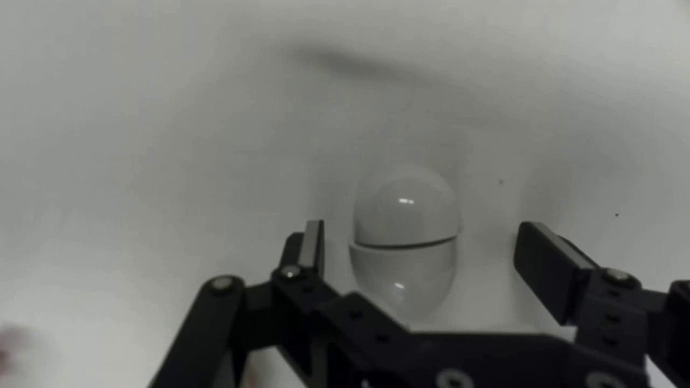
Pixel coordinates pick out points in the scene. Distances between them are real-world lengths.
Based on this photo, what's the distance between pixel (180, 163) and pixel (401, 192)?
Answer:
approx 9.7 cm
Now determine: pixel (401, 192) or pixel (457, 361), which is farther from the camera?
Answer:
That's pixel (401, 192).
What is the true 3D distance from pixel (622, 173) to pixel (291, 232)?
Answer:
It's about 14.1 cm.
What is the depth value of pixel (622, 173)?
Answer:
The depth is 16.4 cm.
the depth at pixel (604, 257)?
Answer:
Pixel (604, 257) sits about 16.8 cm away.
